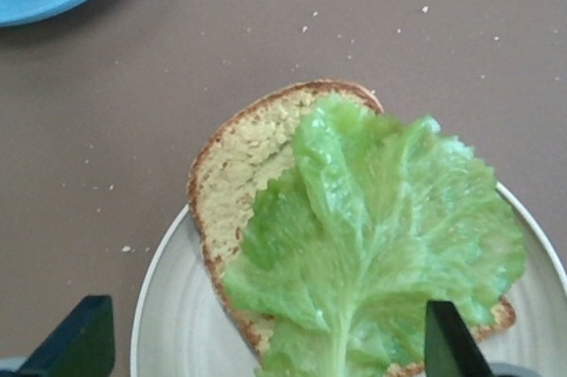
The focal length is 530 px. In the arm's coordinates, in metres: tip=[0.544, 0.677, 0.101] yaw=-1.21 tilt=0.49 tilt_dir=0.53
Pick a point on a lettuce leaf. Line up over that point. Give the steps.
Lettuce leaf: at (386, 219)
Spot straight below the gripper: (294, 313)
Error right in the picture ≈ 0.039 m
Error up in the picture ≈ 0.036 m
Picture right, in the arm's axes = (cos(yaw), sin(yaw)) = (cos(-1.21), sin(-1.21)) = (0.353, -0.936)
Picture up, in the arm's axes = (-sin(yaw), cos(yaw)) = (0.936, 0.353)
Move = error right · picture right + error up · picture up = 0.039 · (0.353, -0.936) + 0.036 · (0.936, 0.353) = (0.047, -0.024) m
Goal = tip + move = (0.544, 0.677) + (0.047, -0.024) = (0.591, 0.653) m
Distance to move = √(0.047² + (-0.024)²) = 0.053 m
Lined up before the move (within 0.02 m)? 0.053 ≥ 0.02, so no
